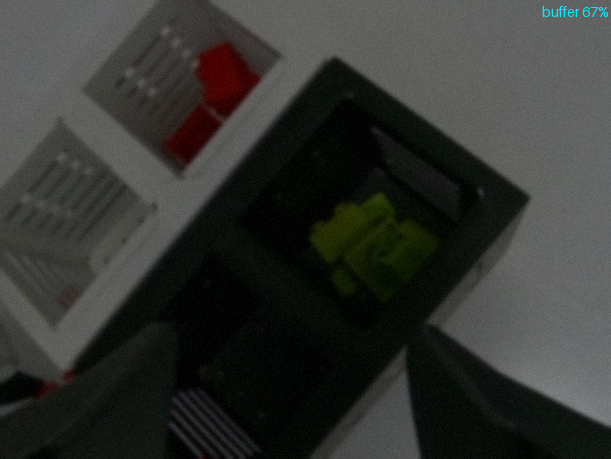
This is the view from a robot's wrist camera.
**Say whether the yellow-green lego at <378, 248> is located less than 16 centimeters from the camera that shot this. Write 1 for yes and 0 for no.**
0

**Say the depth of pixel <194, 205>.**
It's about 28.4 centimeters away.

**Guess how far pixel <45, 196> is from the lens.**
It's 34.0 centimeters away.

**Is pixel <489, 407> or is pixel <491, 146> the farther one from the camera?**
My answer is pixel <491, 146>.

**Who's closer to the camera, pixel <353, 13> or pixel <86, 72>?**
The nearer one is pixel <86, 72>.

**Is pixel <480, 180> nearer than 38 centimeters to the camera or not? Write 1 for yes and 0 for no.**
1

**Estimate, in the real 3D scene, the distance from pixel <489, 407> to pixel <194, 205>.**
My estimate is 21.1 centimeters.

